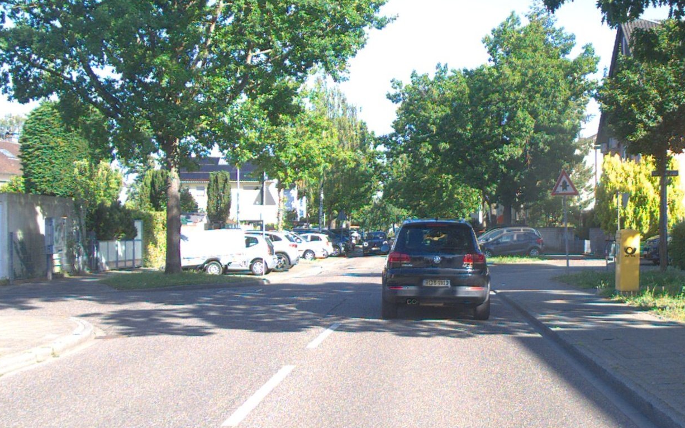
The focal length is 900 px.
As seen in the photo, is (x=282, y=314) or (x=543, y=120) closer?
(x=282, y=314)

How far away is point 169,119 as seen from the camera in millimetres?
28375

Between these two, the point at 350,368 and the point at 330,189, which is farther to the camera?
the point at 330,189

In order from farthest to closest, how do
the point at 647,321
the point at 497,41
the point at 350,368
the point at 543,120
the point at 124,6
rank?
the point at 497,41
the point at 543,120
the point at 124,6
the point at 647,321
the point at 350,368

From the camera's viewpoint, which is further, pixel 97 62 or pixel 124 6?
pixel 97 62

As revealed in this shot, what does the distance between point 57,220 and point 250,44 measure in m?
7.48

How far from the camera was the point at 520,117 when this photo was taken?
160 feet

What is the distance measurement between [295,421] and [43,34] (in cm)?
1820

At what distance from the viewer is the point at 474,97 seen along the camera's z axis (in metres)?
58.0

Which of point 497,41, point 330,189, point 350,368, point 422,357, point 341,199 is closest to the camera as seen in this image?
point 350,368

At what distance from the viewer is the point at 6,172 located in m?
65.2

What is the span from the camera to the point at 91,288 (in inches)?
968

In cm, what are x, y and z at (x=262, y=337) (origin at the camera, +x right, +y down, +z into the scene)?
(-110, 162, 1259)

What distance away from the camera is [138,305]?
62.0 feet

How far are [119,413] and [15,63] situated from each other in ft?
57.6

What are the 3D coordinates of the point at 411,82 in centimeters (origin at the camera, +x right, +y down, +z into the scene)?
(434, -785, 5645)

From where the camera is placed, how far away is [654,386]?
7799 millimetres

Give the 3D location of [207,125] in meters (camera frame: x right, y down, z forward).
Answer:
(-3.82, -2.39, 26.11)

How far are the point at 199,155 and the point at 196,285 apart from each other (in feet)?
18.6

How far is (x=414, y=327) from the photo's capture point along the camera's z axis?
13594 mm

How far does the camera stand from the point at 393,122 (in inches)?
2644

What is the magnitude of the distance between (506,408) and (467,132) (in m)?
45.6

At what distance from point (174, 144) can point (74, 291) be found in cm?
565
